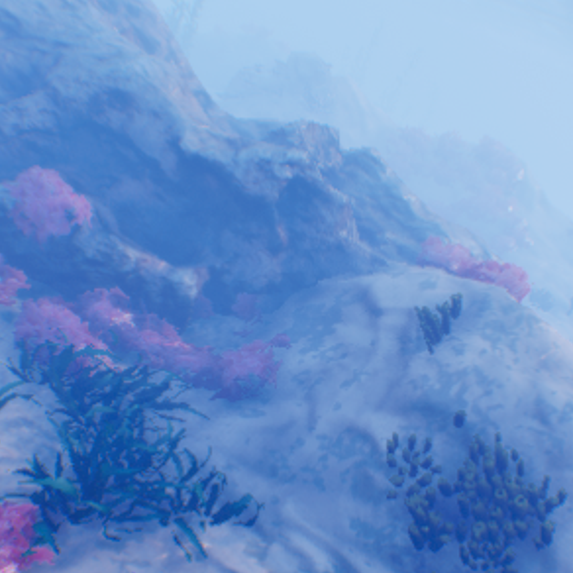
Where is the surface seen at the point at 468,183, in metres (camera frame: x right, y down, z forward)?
(9.14, -5.00, 31.25)

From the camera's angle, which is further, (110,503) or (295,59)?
(295,59)

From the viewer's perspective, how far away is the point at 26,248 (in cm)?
1178

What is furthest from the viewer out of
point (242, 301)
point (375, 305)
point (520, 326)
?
point (242, 301)

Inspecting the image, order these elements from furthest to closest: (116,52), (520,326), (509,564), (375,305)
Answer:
(116,52) → (375,305) → (520,326) → (509,564)

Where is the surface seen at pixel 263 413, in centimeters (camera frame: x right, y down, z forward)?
(-36, 223, 1074)

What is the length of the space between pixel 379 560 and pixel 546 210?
92.9ft

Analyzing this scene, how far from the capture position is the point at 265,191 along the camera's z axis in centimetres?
1290

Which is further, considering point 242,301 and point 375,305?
point 242,301

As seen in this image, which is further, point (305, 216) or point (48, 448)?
point (305, 216)

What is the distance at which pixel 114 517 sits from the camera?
26.5 ft

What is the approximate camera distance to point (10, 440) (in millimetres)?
8847

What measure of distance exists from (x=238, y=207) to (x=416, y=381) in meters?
5.31

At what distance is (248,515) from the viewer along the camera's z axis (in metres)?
8.73

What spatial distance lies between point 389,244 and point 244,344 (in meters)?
4.68

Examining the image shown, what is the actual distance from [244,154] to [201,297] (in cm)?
306

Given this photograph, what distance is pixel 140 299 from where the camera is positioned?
1215cm

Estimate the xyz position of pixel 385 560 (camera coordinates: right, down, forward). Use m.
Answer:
(1.44, 3.96, 8.61)

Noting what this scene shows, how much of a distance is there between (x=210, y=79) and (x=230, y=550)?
130ft

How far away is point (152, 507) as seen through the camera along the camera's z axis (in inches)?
322

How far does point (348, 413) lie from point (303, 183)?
5.22 meters

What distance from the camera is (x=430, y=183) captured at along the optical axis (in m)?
32.0

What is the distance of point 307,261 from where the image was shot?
1367 cm
